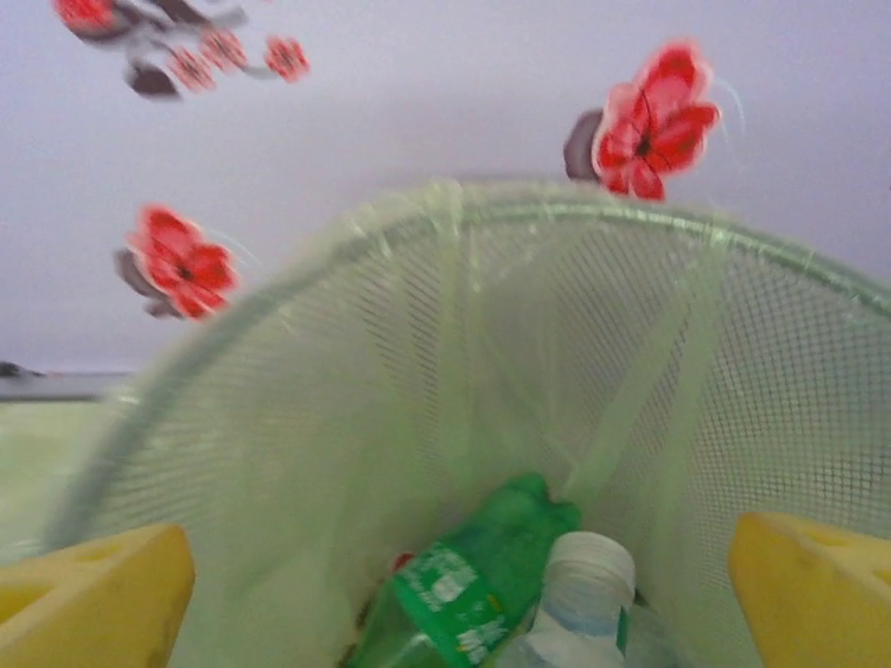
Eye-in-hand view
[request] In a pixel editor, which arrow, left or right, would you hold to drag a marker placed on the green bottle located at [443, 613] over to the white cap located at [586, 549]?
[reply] right
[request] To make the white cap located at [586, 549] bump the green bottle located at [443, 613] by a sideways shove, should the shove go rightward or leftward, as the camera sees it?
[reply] leftward
